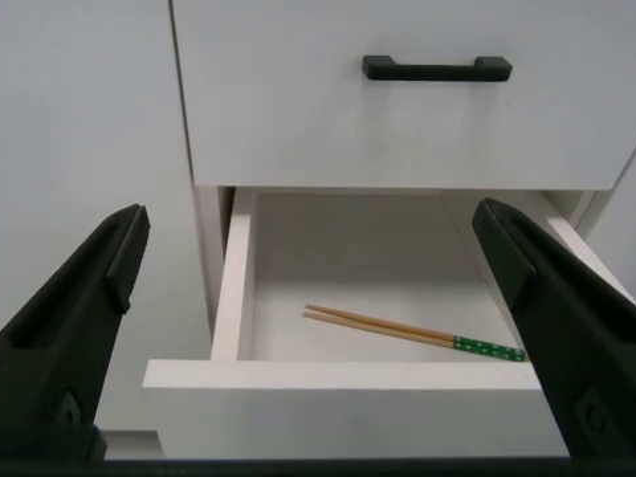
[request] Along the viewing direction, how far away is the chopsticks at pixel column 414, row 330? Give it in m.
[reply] I'd estimate 0.459m.
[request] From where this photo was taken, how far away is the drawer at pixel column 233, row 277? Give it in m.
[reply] Its depth is about 0.330m.
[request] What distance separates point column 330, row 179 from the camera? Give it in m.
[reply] Maybe 0.357m.
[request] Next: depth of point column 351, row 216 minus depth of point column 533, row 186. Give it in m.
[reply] by 0.203m
